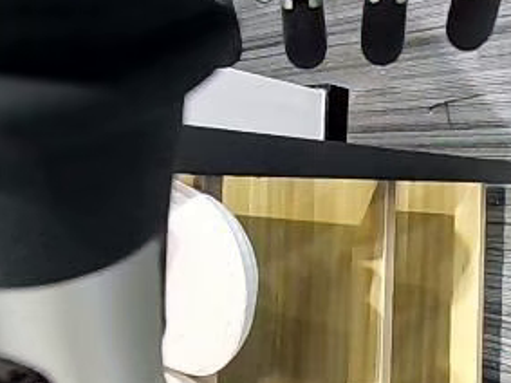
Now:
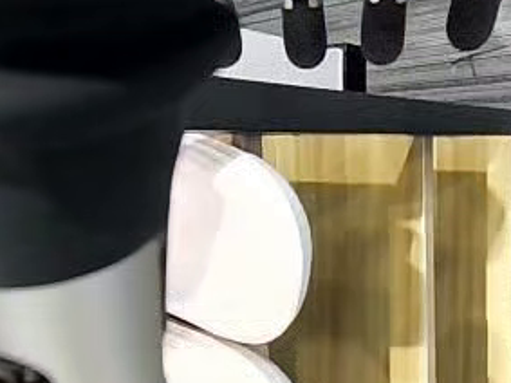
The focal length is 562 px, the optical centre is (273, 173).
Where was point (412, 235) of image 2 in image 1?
[373, 275]
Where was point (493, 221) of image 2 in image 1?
[459, 263]
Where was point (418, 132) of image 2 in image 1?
[374, 178]
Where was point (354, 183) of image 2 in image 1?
[321, 222]
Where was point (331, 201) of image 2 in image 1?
[297, 239]
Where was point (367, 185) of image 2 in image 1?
[333, 224]
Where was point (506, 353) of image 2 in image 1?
out of view
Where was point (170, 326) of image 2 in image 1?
hidden
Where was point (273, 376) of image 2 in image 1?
out of view
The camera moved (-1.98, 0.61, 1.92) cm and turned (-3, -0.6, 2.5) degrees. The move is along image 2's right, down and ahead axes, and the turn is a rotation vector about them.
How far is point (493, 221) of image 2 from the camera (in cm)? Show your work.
In image 1: (459, 263)
Lens distortion: small
With the camera's turn undone = (459, 263) rotated by (3, 0.6, -2.5) degrees = (467, 225)
Disparity in x = 467 - 493 = -26 px
Pixels from centre = 467 - 273 = 194 px
Depth = (focal length × move right - pixels from centre × move ahead) / disparity = (562 × (-1.98) - 194 × 1.92) / (-26) = (-1112.76 - 372.48) / (-26) = -1485.24 / (-26) = 57.1 cm
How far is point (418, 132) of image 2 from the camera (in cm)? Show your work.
In image 1: (374, 178)
Lens distortion: small
With the camera's turn undone = (374, 178) rotated by (3, 0.6, -2.5) degrees = (380, 144)
Disparity in x = 380 - 418 = -38 px
Pixels from centre = 380 - 273 = 107 px
Depth = (focal length × move right - pixels from centre × move ahead) / disparity = (562 × (-1.98) - 107 × 1.92) / (-38) = (-1112.76 - 205.44) / (-38) = -1318.2 / (-38) = 34.7 cm
